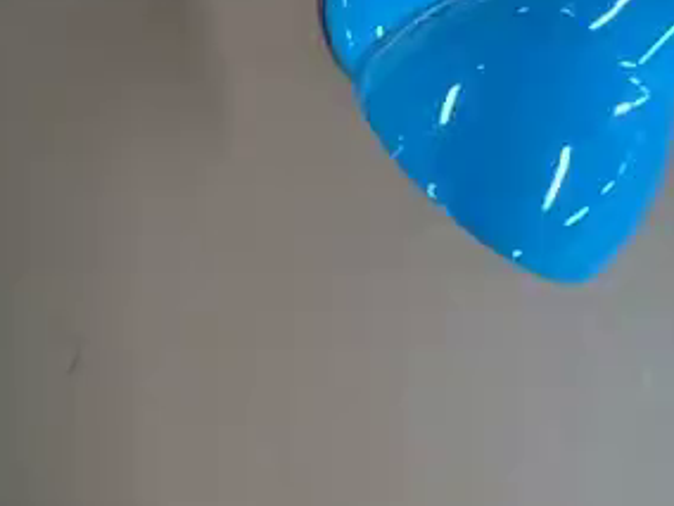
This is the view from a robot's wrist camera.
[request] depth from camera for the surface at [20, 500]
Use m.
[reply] 0.58 m
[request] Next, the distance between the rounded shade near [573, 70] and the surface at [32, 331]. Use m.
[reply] 0.41 m
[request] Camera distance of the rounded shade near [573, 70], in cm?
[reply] 27 cm
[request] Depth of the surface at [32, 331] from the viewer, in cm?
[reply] 57 cm
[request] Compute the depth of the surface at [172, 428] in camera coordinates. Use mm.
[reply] 588 mm
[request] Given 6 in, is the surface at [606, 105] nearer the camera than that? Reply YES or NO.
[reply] NO
